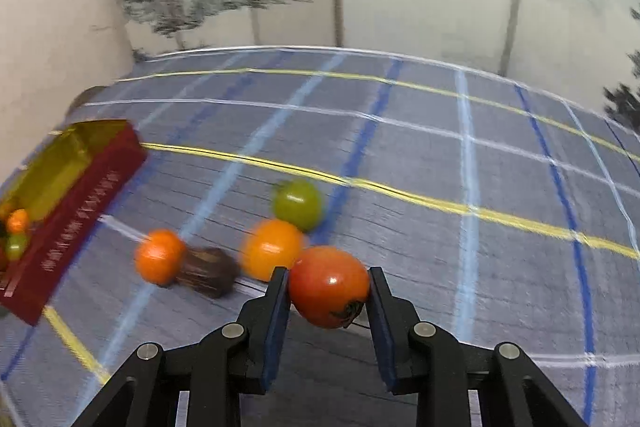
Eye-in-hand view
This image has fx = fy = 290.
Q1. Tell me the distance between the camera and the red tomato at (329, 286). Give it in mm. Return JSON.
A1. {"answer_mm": 99}

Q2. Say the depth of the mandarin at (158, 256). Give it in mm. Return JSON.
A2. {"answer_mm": 158}

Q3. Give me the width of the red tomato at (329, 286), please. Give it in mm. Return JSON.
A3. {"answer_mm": 31}

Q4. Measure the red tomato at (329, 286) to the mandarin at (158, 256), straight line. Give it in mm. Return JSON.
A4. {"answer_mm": 123}

